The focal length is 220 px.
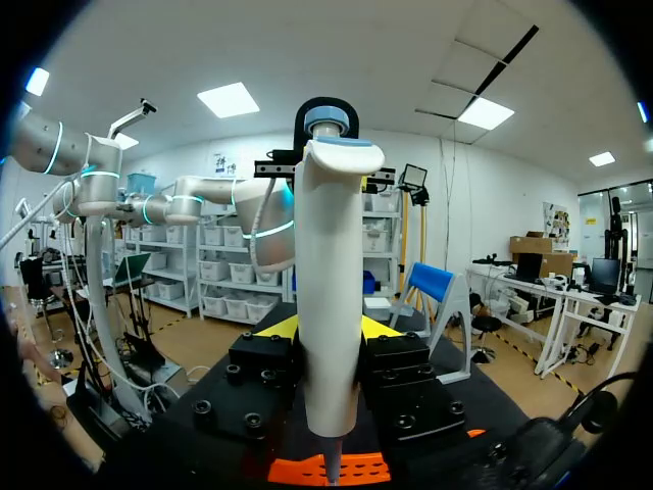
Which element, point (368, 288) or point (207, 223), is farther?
point (207, 223)

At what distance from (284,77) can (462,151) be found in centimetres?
269.0

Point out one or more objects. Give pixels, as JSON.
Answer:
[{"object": "white pipette", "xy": [332, 306]}, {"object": "orange bin", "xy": [357, 469]}]

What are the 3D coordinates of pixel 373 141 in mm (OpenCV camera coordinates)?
(588, -1348, 2716)

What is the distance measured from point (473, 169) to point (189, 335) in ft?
14.34

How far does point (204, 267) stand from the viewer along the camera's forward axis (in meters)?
2.26

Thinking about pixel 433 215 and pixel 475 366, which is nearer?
pixel 475 366

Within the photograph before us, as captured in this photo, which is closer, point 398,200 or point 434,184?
point 398,200

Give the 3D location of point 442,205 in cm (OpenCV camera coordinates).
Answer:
(151.9, -45.9, 264.8)

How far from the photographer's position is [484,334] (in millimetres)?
1467

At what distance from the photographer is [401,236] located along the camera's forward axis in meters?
2.12

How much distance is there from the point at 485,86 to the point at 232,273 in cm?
342.6

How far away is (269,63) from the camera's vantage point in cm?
142.6

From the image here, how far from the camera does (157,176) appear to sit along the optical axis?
287.4 centimetres

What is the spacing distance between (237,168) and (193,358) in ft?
8.23

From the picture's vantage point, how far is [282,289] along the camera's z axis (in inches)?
88.55

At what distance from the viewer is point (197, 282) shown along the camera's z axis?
7.452ft

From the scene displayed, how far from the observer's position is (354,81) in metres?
1.71
